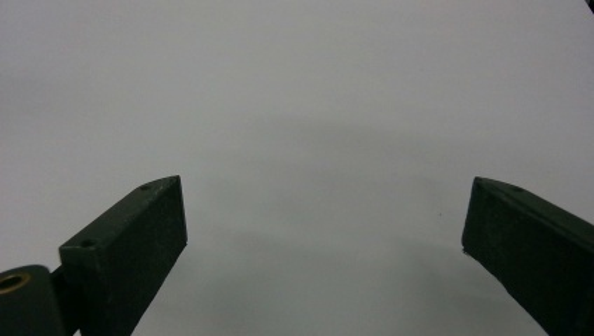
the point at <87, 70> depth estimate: 19 cm
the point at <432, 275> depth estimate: 12 cm
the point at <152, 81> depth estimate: 18 cm
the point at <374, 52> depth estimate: 20 cm
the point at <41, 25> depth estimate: 22 cm
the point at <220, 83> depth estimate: 18 cm
